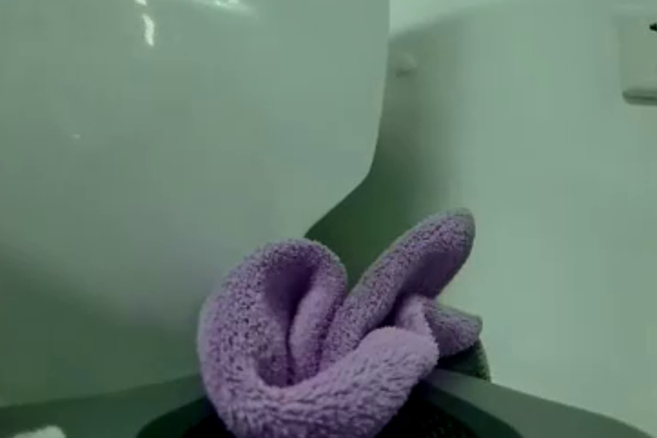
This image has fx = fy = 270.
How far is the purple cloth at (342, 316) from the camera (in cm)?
7.2
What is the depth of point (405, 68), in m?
0.33
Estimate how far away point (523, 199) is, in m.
0.24
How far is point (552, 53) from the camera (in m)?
0.20
